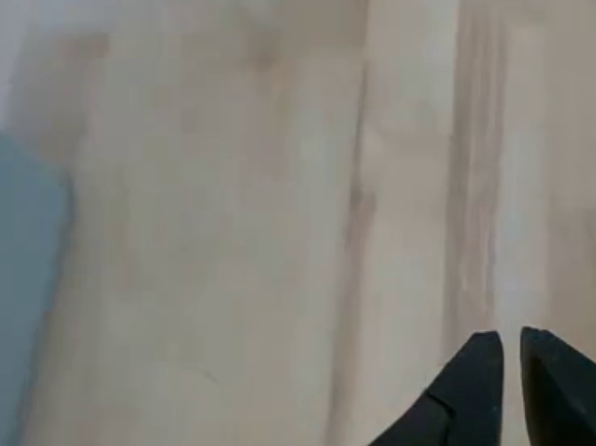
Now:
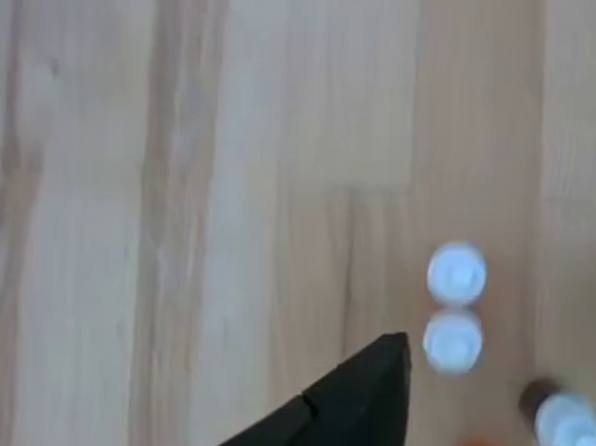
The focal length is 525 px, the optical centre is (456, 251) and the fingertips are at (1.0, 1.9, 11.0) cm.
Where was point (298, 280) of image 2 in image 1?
[566, 283]
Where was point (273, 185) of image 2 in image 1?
[543, 211]
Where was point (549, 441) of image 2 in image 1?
out of view
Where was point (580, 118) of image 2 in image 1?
out of view
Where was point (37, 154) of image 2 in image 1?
[373, 194]
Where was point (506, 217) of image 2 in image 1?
out of view
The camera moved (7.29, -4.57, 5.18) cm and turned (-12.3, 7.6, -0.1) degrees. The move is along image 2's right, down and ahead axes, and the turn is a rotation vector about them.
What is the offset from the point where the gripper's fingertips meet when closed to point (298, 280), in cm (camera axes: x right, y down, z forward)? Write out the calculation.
Same point in image 1: (566, 283)
Lens distortion: small
With the camera's turn undone = (566, 283) rotated by (12.3, -7.6, 0.1) degrees = (495, 170)
Parallax in x = 495 - 298 = 197 px
Pixels from centre = 495 - 456 = 39 px
Depth = (focal length * move right - pixels from centre * move ahead) / parallax = (525 * 7.29 - 39 * 5.18) / 197 = (3827.25 - 202.02) / 197 = 3625.23 / 197 = 18.4 cm
Right of the camera = (x - centre x) * depth / focal length = (298 - 456) * 18.4 / 525 = -5.5 cm
Down from the camera = (y - centre y) * depth / focal length = (280 - 251) * 18.4 / 525 = 1.0 cm
Offset = (right, down, depth) - fingertips = (-5.5, 1.0, 18.4) - (1.0, 1.9, 11.0) = (-6.5, -0.9, 7.4) cm
If I closed now, would that point be between the fingertips? no
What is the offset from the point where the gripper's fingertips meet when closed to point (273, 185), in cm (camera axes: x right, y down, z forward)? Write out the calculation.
Same point in image 1: (543, 211)
Lens distortion: small
With the camera's turn undone = (543, 211) rotated by (12.3, -7.6, 0.1) degrees = (475, 95)
Parallax in x = 475 - 273 = 202 px
Pixels from centre = 475 - 456 = 19 px
Depth = (focal length * move right - pixels from centre * move ahead) / parallax = (525 * 7.29 - 19 * 5.18) / 202 = (3827.25 - 98.42) / 202 = 3728.83 / 202 = 18.5 cm
Right of the camera = (x - centre x) * depth / focal length = (273 - 456) * 18.5 / 525 = -6.4 cm
Down from the camera = (y - centre y) * depth / focal length = (185 - 251) * 18.5 / 525 = -2.3 cm
Offset = (right, down, depth) - fingertips = (-6.4, -2.3, 18.5) - (1.0, 1.9, 11.0) = (-7.4, -4.2, 7.5) cm
If I closed now, would that point be between the fingertips? no
